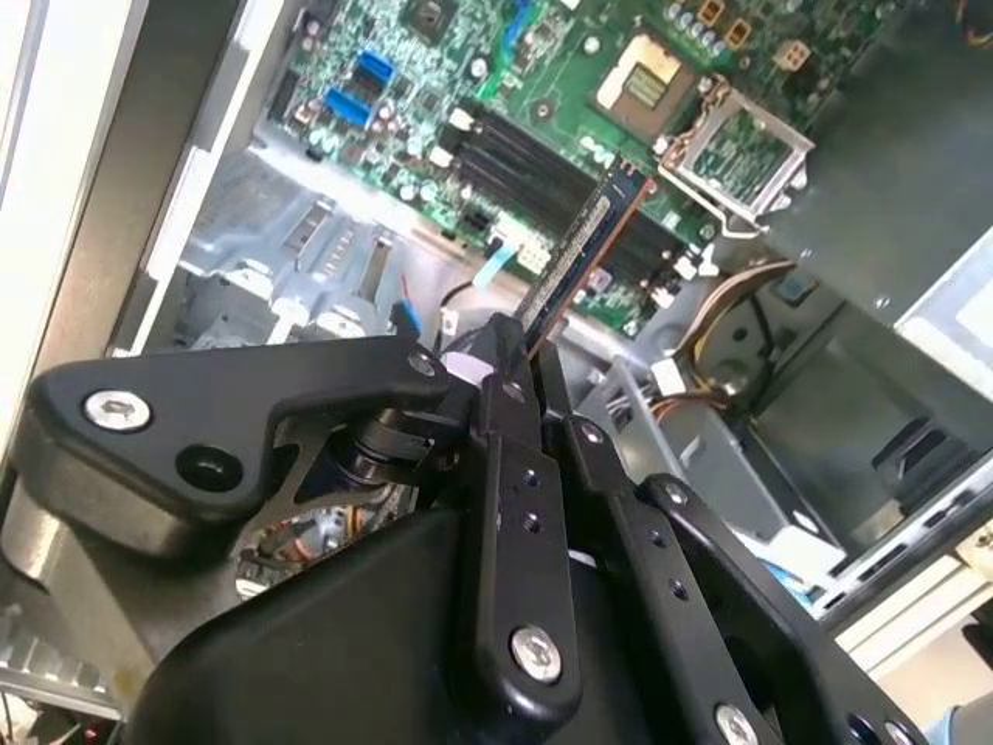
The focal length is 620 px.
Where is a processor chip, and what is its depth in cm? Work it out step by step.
Pixel: (649, 81)
Edges: (614, 66), (677, 109)
Size in the image = √((677 - 614)² + (109 - 66)²) = 76 px
Actual size ≈ 4.1 cm
Depth = focal length × actual size / size in the image = 620 × 4.1 / 76 = 33.4 cm
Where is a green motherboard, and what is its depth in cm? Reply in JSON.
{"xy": [598, 78], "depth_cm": 31.4}
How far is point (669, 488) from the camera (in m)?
0.116
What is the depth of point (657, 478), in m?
0.118
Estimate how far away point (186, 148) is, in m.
0.177
